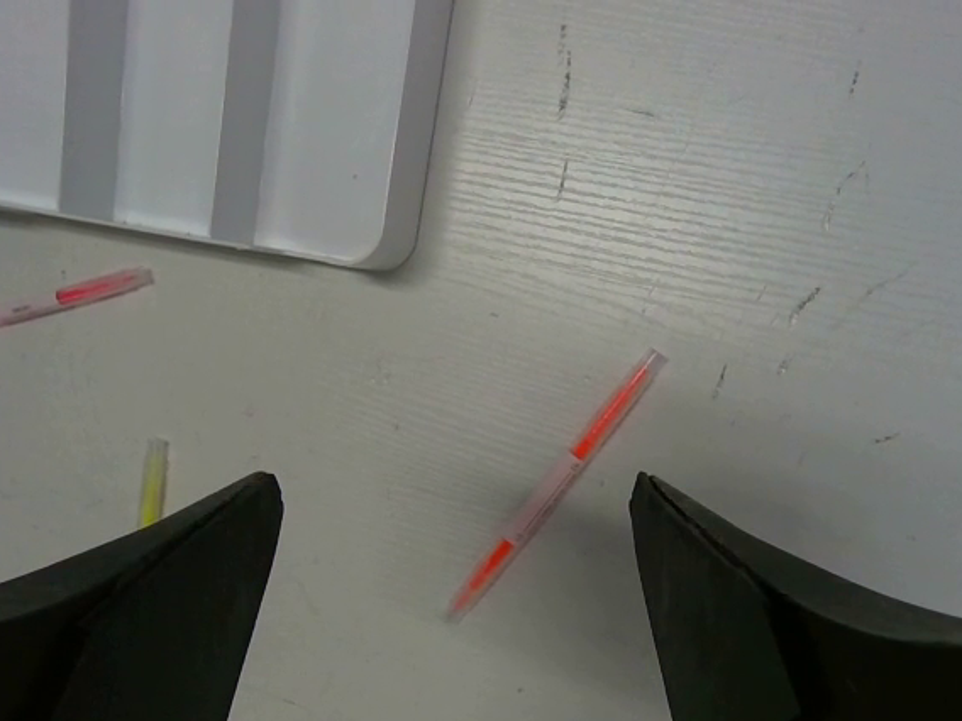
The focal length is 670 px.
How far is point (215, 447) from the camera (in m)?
0.332
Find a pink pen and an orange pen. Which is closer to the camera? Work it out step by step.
Pink pen: at (107, 286), depth ≈ 33.6 cm
Orange pen: at (568, 469), depth ≈ 28.6 cm
Comparison: 28.6 < 33.6
Closer: orange pen
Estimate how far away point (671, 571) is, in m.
0.121
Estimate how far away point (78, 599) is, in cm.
7.8
